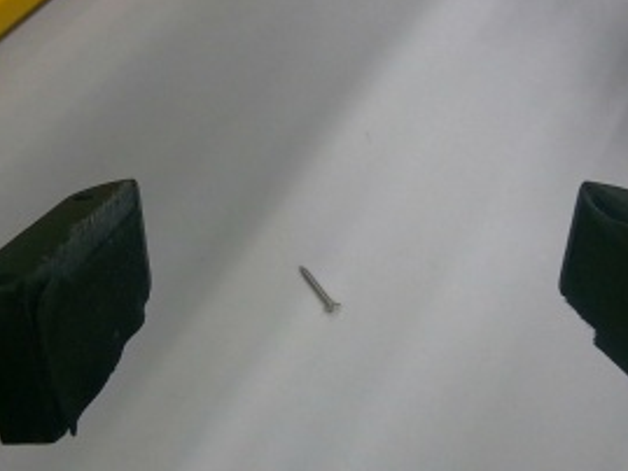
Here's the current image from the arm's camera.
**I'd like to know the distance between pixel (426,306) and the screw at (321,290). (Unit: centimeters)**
Best guess: 5.1 cm.

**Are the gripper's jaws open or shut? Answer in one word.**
Open

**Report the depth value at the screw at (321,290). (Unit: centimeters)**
The depth is 23.3 cm.

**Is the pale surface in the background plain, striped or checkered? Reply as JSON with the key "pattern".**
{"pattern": "plain"}

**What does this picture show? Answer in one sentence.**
A small silver screw lies on a pale grey surface between two dark gripper fingers, with a bit of something yellow in the top left corner.

